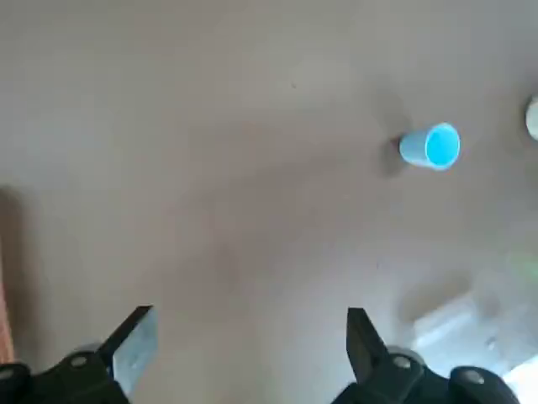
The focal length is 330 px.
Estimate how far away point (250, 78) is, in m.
0.526
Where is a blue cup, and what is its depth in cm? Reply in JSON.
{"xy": [432, 146], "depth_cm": 61.1}
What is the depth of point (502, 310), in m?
0.862
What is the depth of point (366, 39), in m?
0.582
